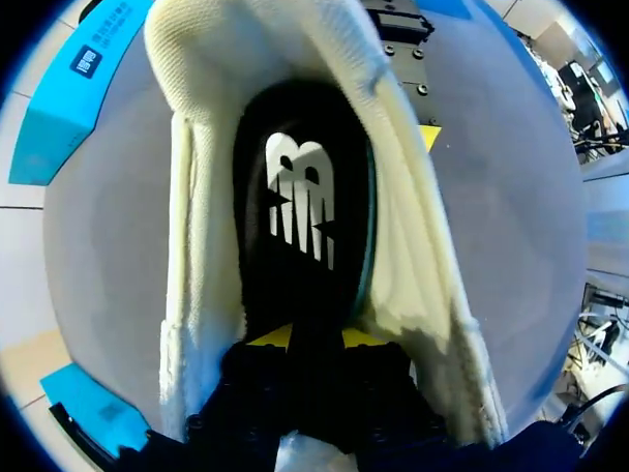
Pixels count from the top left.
So how far away from us is the spot at (x=323, y=236) in this picture? Give it in m. Reply in plain English.
Answer:
Estimated at 0.098 m.
From where the camera sits, does the spot at (x=484, y=302) lie nearer than the spot at (x=152, y=317)?
Answer:
yes
Next, the distance between the spot at (x=152, y=317) and the spot at (x=484, y=302). Give it in m. Reply in plain English.
Answer:
Approximately 0.275 m.
If you measured from the camera, how much farther would the spot at (x=158, y=389) be than the spot at (x=466, y=241)? Give it in m. Reply in plain English.
Answer:
0.028 m.
Work out how far the spot at (x=152, y=329) is from the camera's viewpoint. Give it in m. Reply in plain English.
Answer:
About 0.147 m from the camera.
Depth reading at the spot at (x=148, y=238)? Give it in m. Reply in plain English.
Answer:
It's roughly 0.144 m from the lens.
Estimate the real-world distance between the spot at (x=152, y=329) and the spot at (x=323, y=236). Give it in m. Reply in plain English.
Answer:
0.182 m or so.
